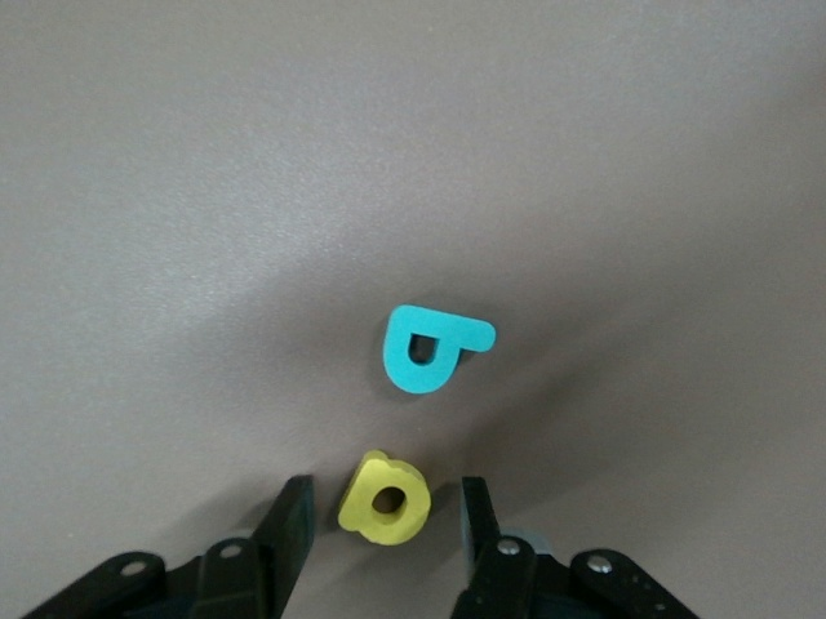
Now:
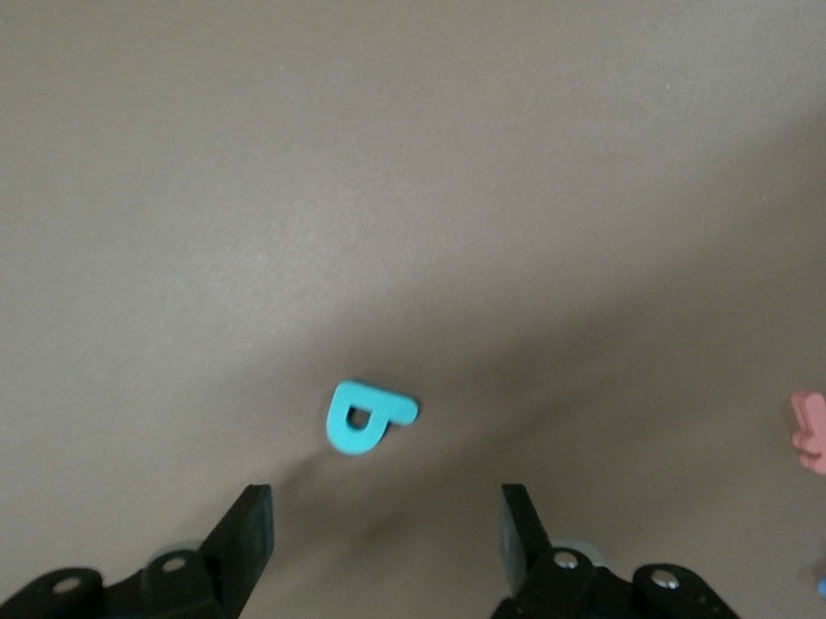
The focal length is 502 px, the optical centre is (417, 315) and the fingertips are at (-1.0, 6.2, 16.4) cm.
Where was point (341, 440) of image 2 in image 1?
[402, 376]
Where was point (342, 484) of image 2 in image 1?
[408, 431]
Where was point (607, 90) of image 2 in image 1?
out of view
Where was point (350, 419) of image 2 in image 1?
[413, 351]
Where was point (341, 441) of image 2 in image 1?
[403, 378]
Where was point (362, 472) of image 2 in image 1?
[430, 415]
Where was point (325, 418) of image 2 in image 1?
[381, 351]
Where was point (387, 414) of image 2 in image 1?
[459, 342]
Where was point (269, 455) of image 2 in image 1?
[314, 405]
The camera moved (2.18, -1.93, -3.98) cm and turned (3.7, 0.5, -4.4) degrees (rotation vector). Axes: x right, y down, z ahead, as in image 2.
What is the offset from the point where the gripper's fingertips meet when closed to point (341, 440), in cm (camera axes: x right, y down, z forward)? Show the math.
In image 1: (402, 376)
Lens distortion: small
Corrected for the turn = (402, 376) rotated by (-3.7, -0.5, 4.4) degrees = (392, 408)
Parallax in x = 392 - 341 = 51 px
Pixels from centre = 392 - 417 = -25 px
Depth = (focal length × move right - pixels from centre × move ahead) / parallax = (502 × 2.18 - (-25) × (-3.98)) / 51 = (1094.36 - 99.5) / 51 = 994.86 / 51 = 19.5 cm
Right of the camera = (x - centre x) × depth / focal length = (341 - 417) × 19.5 / 502 = -3.0 cm
Down from the camera = (y - centre y) × depth / focal length = (440 - 315) × 19.5 / 502 = 4.9 cm
From the fingertips = (right, down, depth) - fingertips = (-3.0, 4.9, 19.5) - (-1.0, 6.2, 16.4) = (-2.0, -1.3, 3.1) cm
If I closed now, would that point be between the fingertips? no
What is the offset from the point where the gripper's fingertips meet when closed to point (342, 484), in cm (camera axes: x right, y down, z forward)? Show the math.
In image 1: (408, 431)
Lens distortion: small
Corrected for the turn = (408, 431) rotated by (-3.7, -0.5, 4.4) degrees = (393, 464)
Parallax in x = 393 - 342 = 51 px
Pixels from centre = 393 - 417 = -24 px
Depth = (focal length × move right - pixels from centre × move ahead) / parallax = (502 × 2.18 - (-24) × (-3.98)) / 51 = (1094.36 - 95.52) / 51 = 998.84 / 51 = 19.6 cm
Right of the camera = (x - centre x) × depth / focal length = (342 - 417) × 19.6 / 502 = -2.9 cm
Down from the camera = (y - centre y) × depth / focal length = (484 - 315) × 19.6 / 502 = 6.6 cm
From the fingertips = (right, down, depth) - fingertips = (-2.9, 6.6, 19.6) - (-1.0, 6.2, 16.4) = (-1.9, 0.4, 3.2) cm
If I closed now, would that point be between the fingertips? no
